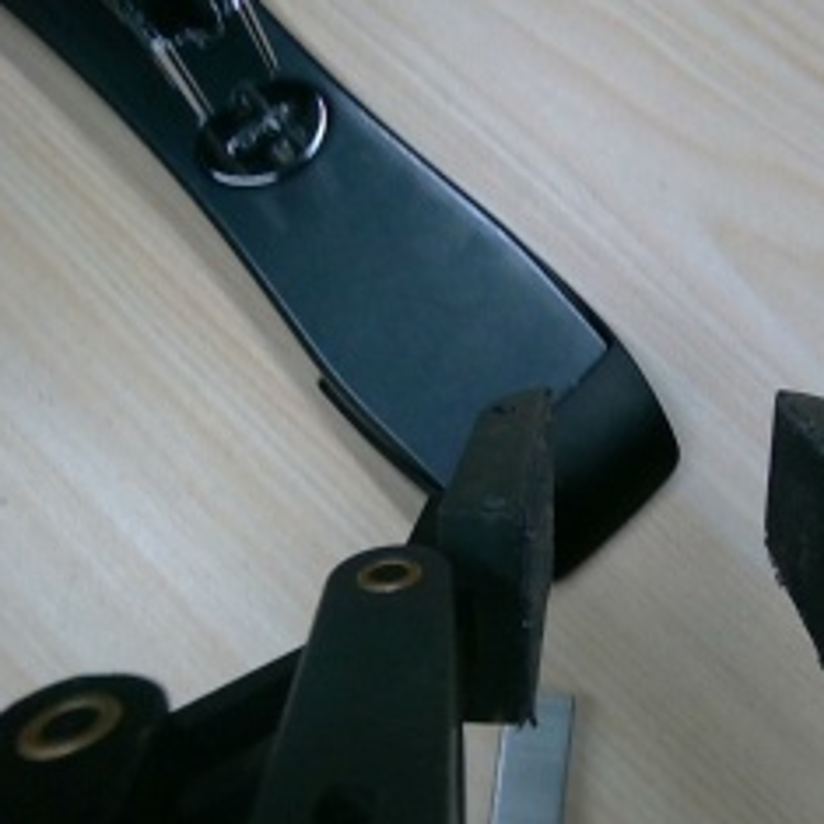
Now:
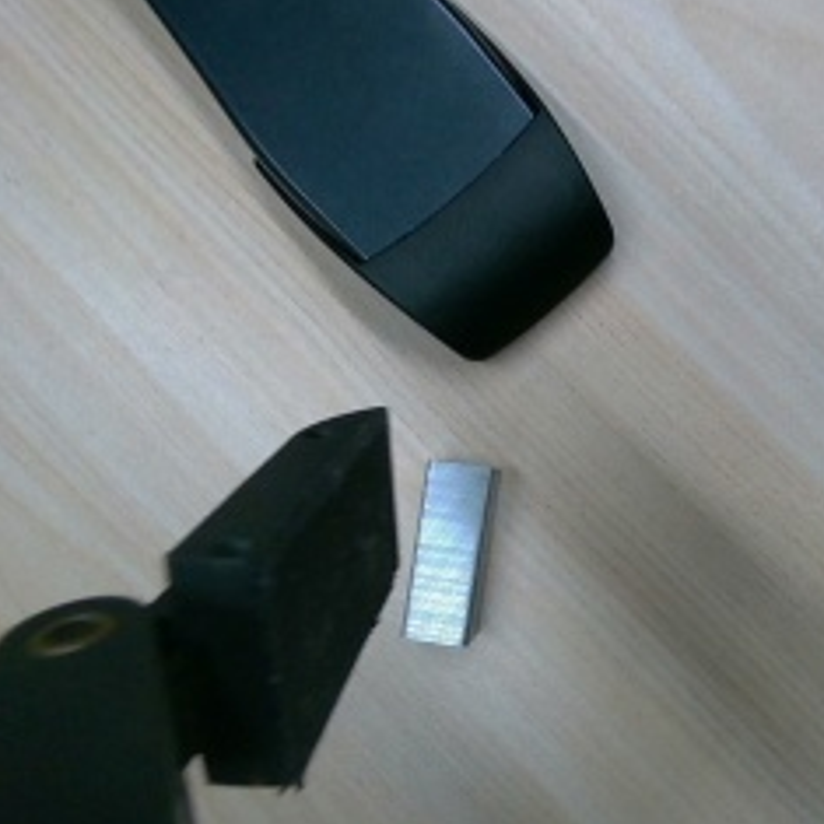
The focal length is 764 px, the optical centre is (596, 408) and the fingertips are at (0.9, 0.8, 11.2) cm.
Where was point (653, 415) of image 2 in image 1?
[724, 628]
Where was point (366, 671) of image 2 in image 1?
out of view
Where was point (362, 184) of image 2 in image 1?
[439, 407]
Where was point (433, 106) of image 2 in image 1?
[509, 337]
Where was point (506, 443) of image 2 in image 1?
[579, 667]
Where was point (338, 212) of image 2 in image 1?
[411, 433]
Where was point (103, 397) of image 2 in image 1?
[131, 632]
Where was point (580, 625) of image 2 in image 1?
out of view
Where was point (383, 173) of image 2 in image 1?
[460, 398]
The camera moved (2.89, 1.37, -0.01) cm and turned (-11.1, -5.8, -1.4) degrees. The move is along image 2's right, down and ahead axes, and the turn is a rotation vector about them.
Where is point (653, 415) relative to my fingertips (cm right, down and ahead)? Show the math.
Match in image 1: (724, 628)
Lens distortion: small
With the camera's turn undone = (724, 628) rotated by (11.1, 5.8, 1.4) degrees = (796, 481)
Parallax in x = 796 - 653 = 143 px
Pixels from centre = 796 - 596 = 200 px
Depth = (focal length * move right - pixels from centre * move ahead) / parallax = (764 * 2.89 - 200 * (-0.01)) / 143 = (2207.96 - (-2)) / 143 = 2209.96 / 143 = 15.5 cm
Right of the camera = (x - centre x) * depth / focal length = (653 - 596) * 15.5 / 764 = 1.2 cm
Down from the camera = (y - centre y) * depth / focal length = (415 - 408) * 15.5 / 764 = 0.1 cm
From the fingertips = (right, down, depth) - fingertips = (1.2, 0.1, 15.5) - (0.9, 0.8, 11.2) = (0.3, -0.7, 4.3) cm
Between the fingers? no
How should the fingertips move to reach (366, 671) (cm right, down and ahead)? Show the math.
Match in image 1: out of view, so can't triangulate
Depth: about 15.2 cm
Right of the camera = (x - centre x) * depth / focal length = (366 - 596) * 15.2 / 764 = -4.6 cm
Down from the camera = (y - centre y) * depth / focal length = (671 - 408) * 15.2 / 764 = 5.2 cm
From the fingertips = (right, down, depth) - fingertips = (-4.6, 5.2, 15.2) - (0.9, 0.8, 11.2) = (-5.5, 4.4, 4.0) cm
Between the fingers? no
